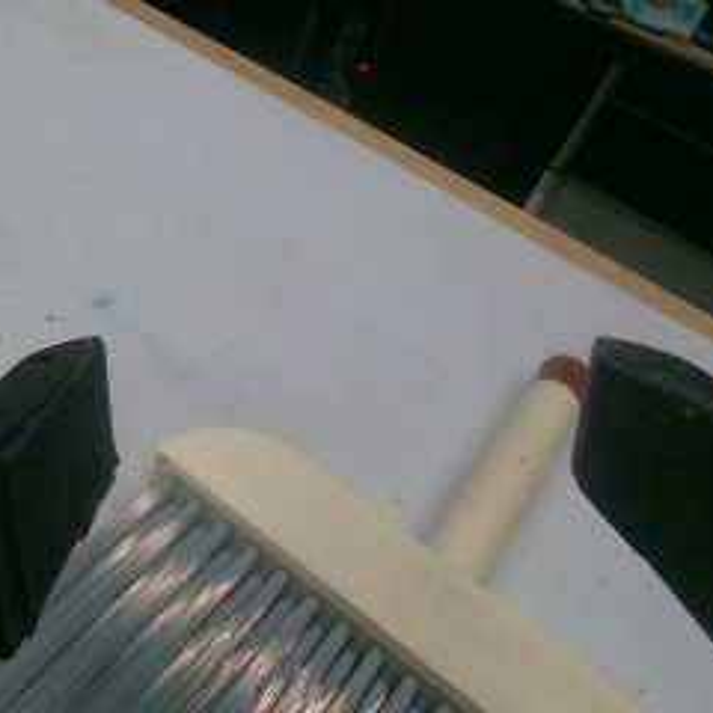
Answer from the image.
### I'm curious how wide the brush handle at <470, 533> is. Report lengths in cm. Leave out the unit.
2.1

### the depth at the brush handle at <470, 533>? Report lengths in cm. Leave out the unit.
20.6

